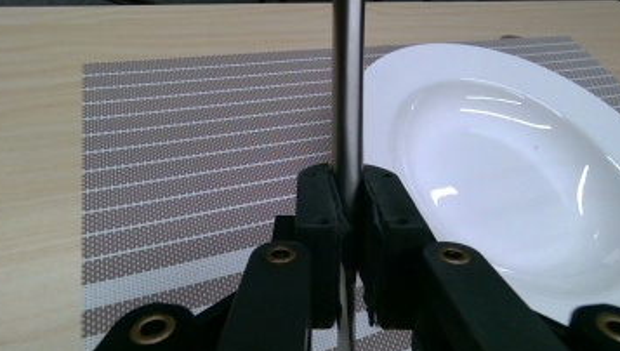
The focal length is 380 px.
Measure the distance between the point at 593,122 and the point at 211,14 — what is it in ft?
0.95

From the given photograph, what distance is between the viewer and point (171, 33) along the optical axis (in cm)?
27.6

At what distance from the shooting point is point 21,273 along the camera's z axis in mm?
163

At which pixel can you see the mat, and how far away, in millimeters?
(207, 145), 222 millimeters

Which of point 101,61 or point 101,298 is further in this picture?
point 101,61

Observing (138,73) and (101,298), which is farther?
(138,73)

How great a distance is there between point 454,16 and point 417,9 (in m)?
0.04

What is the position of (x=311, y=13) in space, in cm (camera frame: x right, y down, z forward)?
(0.2, -14.1, 32.8)

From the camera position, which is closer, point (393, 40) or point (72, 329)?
point (72, 329)

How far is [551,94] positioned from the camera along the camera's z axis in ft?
0.86

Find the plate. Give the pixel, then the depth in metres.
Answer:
(572, 258), 0.208 metres

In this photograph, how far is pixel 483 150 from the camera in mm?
250

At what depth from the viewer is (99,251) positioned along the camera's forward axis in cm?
17.5

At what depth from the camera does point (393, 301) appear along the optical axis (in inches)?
3.17

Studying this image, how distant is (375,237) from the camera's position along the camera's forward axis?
0.271ft

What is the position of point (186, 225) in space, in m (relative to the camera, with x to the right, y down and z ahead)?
(-0.062, 0.025, 0.190)

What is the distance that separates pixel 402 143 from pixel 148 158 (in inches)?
5.74

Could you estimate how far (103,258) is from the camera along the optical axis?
0.17 metres

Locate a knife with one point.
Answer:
(346,75)

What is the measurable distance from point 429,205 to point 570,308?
8.0 centimetres
